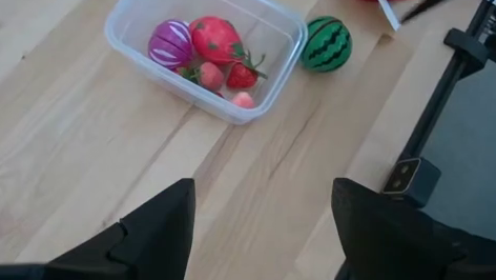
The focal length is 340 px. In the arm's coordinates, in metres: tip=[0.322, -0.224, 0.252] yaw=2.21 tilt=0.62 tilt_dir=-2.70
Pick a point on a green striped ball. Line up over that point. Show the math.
Green striped ball: pixel (325, 55)
Going straight down, the gripper lands at: (212, 216)
Offset right in the image ~ 0.115 m
Offset up in the image ~ 0.168 m
Image right, in the arm's axes = (cos(yaw), sin(yaw)) = (cos(2.21), sin(2.21)) = (-0.597, 0.803)
Image up, in the arm's axes = (-sin(yaw), cos(yaw)) = (-0.803, -0.597)
Move = offset right * image right + offset up * image up = 0.115 * (-0.597, 0.803) + 0.168 * (-0.803, -0.597) = (-0.204, -0.008) m
New position = tip + move = (0.322, -0.224) + (-0.204, -0.008) = (0.118, -0.232) m
Distance to move = sqrt((-0.204)**2 + (-0.008)**2) = 0.204 m
Lined up to begin with (within 0.02 m)? 0.204 >= 0.02, so no
